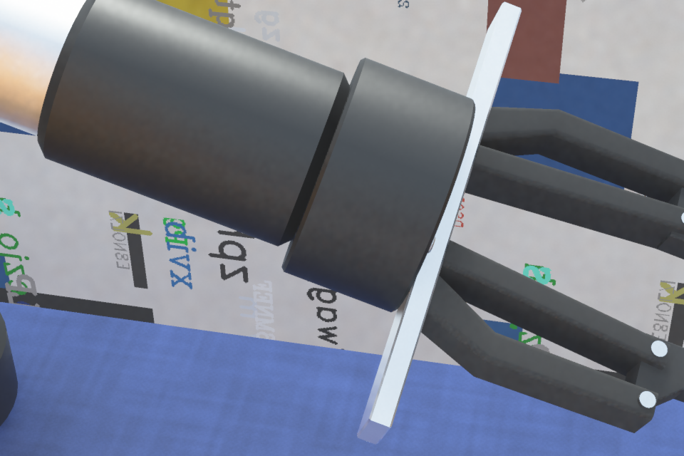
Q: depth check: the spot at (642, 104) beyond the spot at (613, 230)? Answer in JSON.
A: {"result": true}
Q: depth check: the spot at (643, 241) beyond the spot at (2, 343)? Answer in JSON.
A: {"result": false}
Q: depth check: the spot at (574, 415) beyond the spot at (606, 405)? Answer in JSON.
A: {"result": true}
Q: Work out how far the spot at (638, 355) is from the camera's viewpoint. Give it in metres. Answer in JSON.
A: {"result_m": 0.397}
